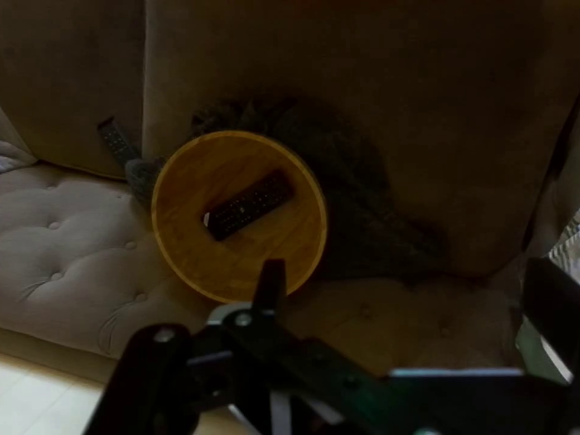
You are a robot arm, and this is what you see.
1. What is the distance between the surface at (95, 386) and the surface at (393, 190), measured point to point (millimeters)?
roughly 642 mm
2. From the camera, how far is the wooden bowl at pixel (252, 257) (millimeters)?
roughly 808 mm
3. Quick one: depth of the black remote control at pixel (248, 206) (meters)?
roughly 0.786 m
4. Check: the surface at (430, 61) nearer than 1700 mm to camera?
yes
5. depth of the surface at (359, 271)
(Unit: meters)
roughly 0.848 m
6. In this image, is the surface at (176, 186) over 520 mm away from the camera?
yes
